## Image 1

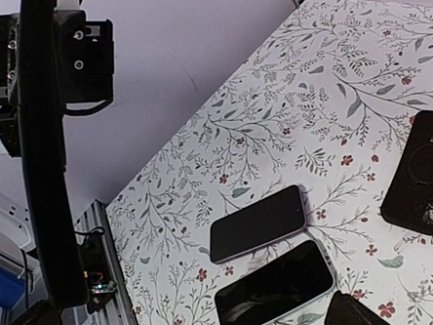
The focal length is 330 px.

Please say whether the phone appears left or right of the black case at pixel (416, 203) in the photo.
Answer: left
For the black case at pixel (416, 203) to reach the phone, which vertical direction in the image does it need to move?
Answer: down
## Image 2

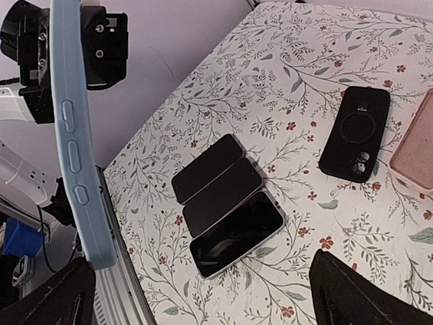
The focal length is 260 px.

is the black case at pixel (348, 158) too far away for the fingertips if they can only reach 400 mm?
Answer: no
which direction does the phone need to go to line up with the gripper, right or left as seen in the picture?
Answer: left
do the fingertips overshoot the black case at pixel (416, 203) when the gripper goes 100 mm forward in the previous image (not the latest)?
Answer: no
